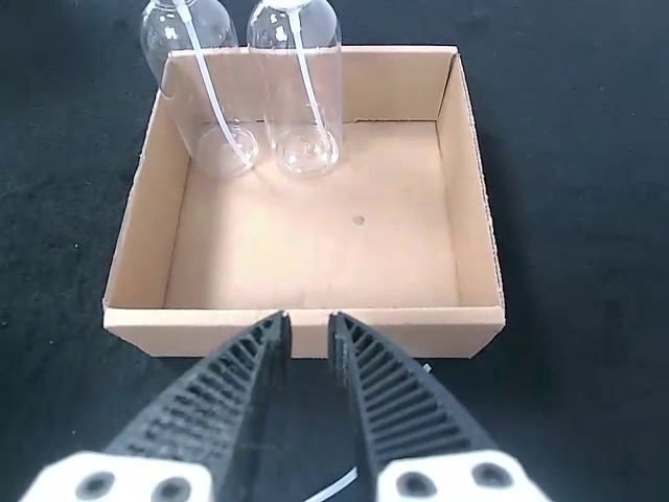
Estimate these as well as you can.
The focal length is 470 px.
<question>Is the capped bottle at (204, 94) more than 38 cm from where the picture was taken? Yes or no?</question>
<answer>no</answer>
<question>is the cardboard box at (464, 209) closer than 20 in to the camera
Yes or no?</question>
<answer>yes</answer>
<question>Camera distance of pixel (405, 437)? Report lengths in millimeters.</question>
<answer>88 mm</answer>
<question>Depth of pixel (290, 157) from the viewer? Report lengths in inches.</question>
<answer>10.8 in</answer>
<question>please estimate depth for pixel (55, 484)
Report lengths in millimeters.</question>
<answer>74 mm</answer>
